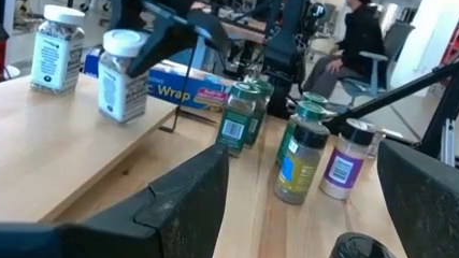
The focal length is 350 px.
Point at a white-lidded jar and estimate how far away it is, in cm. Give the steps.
Position in the image: (123, 89)
Edges: (123, 29), (123, 123)
Apparent size = 123 - 29 = 94 px
Real size ≈ 11.4 cm
Distance = focal length · real size / apparent size = 350 · 11.4 / 94 = 42.4 cm
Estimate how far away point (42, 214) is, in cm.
26.0
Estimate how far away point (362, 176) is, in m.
0.60
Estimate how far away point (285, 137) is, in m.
0.54
